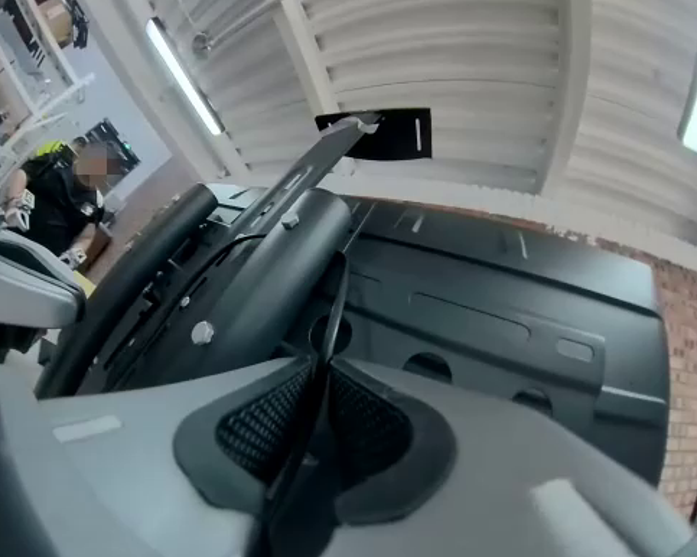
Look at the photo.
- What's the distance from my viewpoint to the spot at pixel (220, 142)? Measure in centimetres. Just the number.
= 189.7
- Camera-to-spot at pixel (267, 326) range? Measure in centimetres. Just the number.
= 13.1
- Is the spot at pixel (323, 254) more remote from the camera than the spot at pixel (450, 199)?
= no
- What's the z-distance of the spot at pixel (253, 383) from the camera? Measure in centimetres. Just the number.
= 7.5
